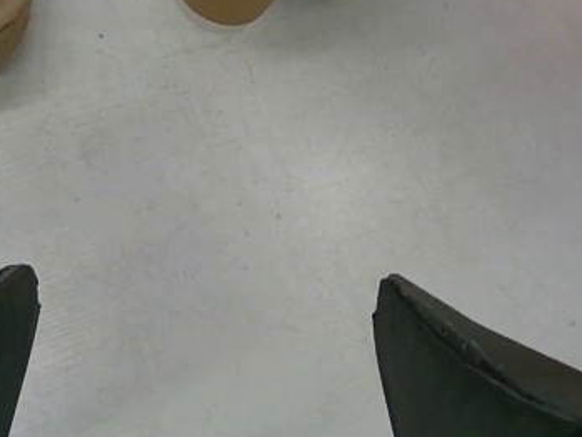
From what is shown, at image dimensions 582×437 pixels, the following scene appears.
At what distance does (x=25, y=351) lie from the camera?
139 millimetres

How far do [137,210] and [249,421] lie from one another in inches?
5.16

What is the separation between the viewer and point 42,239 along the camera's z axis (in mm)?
340

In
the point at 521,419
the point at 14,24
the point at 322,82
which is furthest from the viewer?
the point at 322,82

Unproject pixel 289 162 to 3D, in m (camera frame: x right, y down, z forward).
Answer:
(-0.002, -0.035, 0.415)

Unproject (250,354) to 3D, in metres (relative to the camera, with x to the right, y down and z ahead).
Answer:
(-0.023, 0.076, 0.367)

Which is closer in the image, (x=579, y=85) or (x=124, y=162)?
(x=124, y=162)

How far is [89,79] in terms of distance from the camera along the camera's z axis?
37.9 centimetres

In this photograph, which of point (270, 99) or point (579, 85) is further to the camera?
point (579, 85)

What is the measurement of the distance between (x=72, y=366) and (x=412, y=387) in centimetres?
25.2

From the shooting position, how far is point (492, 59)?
512mm

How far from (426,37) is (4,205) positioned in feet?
1.058

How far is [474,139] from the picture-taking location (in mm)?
480

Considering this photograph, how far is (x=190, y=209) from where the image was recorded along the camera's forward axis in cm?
37.9

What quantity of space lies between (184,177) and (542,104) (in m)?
0.293

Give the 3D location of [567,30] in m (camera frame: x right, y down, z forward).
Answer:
(0.225, -0.154, 0.556)

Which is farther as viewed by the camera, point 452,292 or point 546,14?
point 546,14

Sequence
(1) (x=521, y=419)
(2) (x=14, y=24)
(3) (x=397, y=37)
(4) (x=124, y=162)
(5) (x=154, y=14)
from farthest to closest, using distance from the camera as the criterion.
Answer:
(3) (x=397, y=37) → (5) (x=154, y=14) → (4) (x=124, y=162) → (2) (x=14, y=24) → (1) (x=521, y=419)

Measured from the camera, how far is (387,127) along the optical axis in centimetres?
45.3

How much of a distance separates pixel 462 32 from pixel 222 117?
0.216m

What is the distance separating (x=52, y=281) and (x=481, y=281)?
271 mm

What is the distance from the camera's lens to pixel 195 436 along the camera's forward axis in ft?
1.120

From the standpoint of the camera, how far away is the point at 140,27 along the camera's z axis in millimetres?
403
